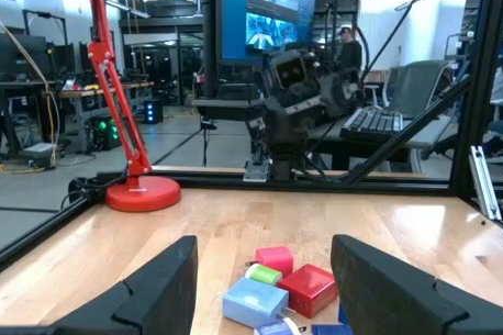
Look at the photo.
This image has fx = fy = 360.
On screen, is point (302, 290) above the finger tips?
No
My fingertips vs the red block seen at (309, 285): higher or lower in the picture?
Higher
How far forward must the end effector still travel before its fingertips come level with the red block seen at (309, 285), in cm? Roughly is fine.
Around 23 centimeters
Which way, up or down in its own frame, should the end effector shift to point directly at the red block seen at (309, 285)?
Down
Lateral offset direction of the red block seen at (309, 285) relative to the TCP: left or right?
Right
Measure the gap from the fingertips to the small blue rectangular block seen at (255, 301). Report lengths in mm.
Around 265 millimeters
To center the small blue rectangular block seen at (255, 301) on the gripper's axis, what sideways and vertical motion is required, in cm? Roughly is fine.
Right by 1 centimeter, down by 18 centimeters
